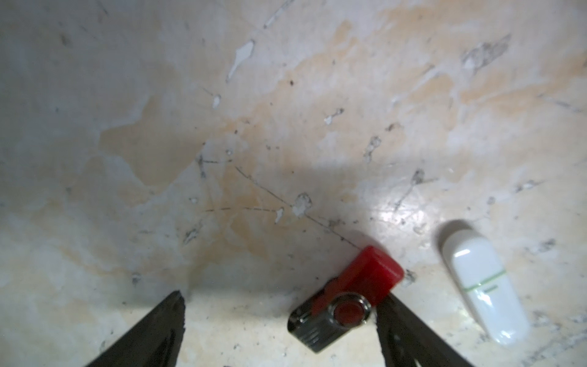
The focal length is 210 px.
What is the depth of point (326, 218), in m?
0.086
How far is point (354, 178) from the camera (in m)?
0.081
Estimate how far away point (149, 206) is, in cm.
8.8
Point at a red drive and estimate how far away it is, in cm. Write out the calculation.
Position in the image: (337, 310)
Edge pixels: (301, 341), (393, 259)
Span in pixels = sqrt((393 - 301)^2 + (341 - 259)^2) = 123 px
Real span ≈ 5.2 cm
Depth = focal length * real span / span in pixels = 210 * 5.2 / 123 = 8.9 cm
